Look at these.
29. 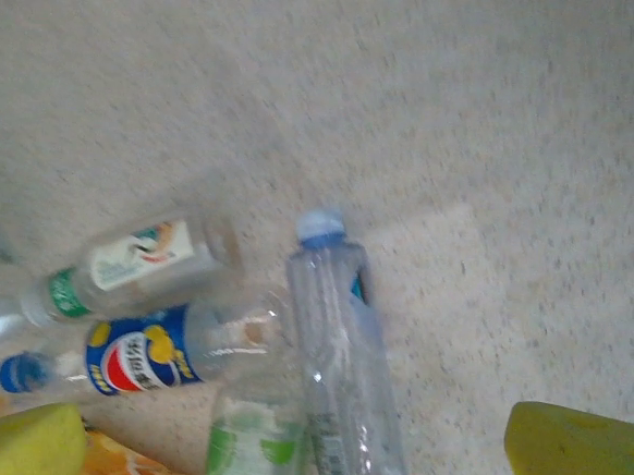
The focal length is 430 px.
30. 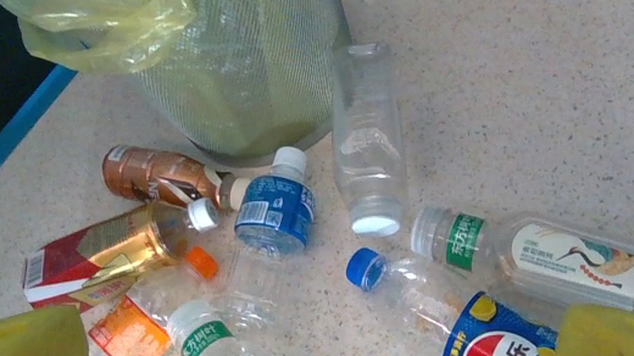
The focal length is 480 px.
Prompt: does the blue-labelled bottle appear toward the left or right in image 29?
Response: left

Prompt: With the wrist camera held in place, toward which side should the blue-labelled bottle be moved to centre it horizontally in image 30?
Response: left

